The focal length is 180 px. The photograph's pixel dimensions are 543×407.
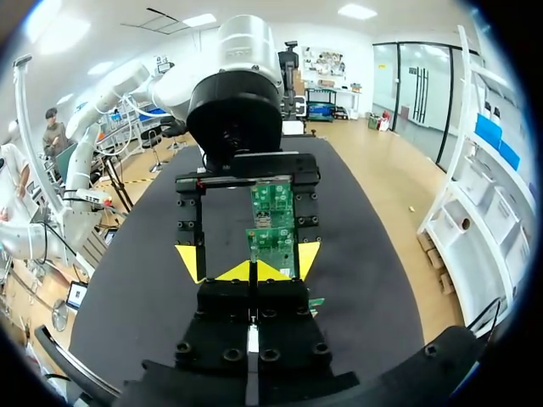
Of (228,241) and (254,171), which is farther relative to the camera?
(228,241)

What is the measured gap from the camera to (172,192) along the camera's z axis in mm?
505

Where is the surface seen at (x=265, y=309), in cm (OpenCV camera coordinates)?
(0.2, 4.9, 6.7)

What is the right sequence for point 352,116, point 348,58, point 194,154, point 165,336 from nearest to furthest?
point 165,336 → point 194,154 → point 348,58 → point 352,116

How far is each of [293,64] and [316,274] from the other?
2172 millimetres

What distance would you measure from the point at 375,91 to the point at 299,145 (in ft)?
14.259

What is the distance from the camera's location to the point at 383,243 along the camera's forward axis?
0.298 m

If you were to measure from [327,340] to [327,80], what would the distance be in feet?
13.665

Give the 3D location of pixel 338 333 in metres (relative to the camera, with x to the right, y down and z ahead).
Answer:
(0.114, 0.199, 0.186)

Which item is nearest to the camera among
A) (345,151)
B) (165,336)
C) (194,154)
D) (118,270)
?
(165,336)

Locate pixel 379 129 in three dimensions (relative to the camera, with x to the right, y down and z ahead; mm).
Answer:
(2566, -1478, 3031)

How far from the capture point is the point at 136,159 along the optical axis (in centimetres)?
282.8

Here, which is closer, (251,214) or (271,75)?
(271,75)

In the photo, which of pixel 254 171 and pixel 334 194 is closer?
pixel 254 171

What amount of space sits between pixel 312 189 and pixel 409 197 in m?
1.958

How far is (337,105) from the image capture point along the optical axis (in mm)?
3396

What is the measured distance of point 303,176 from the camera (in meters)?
0.150

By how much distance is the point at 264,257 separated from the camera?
207 mm

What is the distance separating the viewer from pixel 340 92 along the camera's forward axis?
322.3 centimetres

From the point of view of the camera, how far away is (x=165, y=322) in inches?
8.27

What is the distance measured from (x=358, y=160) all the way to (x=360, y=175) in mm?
369

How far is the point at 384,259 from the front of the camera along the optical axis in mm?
271

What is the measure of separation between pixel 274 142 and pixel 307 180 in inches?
1.70
